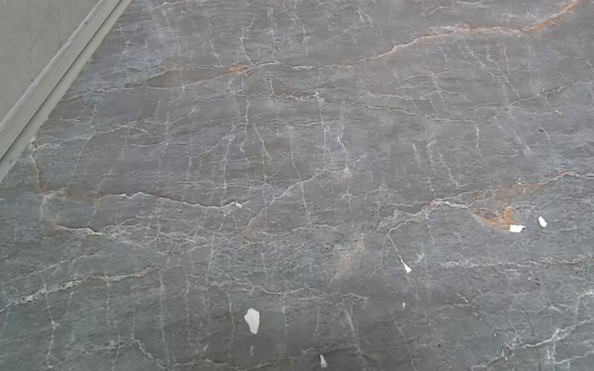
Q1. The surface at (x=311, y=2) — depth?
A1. approx. 30.5 centimetres

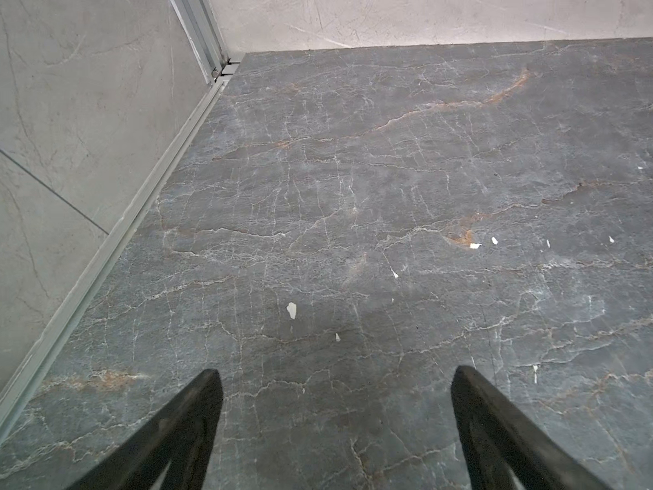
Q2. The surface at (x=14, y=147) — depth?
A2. approx. 22.6 centimetres

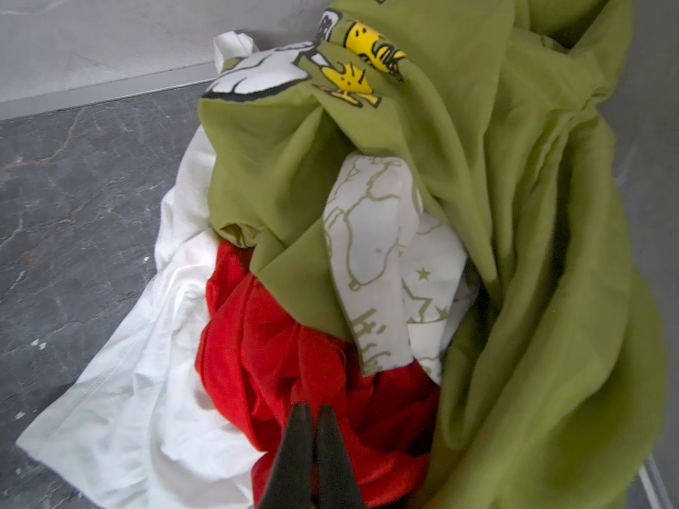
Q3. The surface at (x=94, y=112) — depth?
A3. approx. 26.5 centimetres

